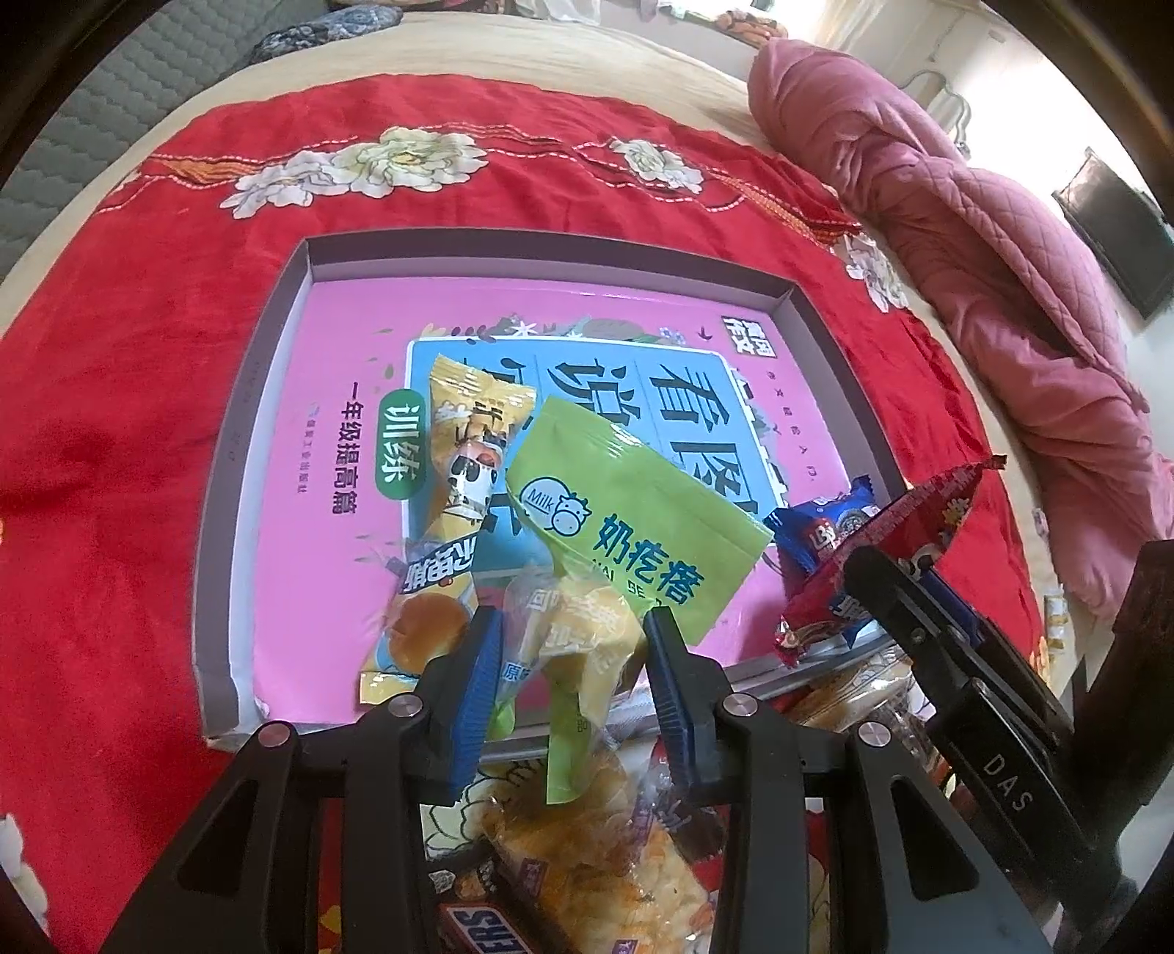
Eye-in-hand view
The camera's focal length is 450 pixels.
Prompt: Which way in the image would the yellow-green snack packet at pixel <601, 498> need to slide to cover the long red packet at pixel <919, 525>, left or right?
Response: right

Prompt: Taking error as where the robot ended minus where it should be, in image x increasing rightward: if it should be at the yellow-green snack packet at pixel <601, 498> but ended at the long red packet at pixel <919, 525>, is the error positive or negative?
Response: positive

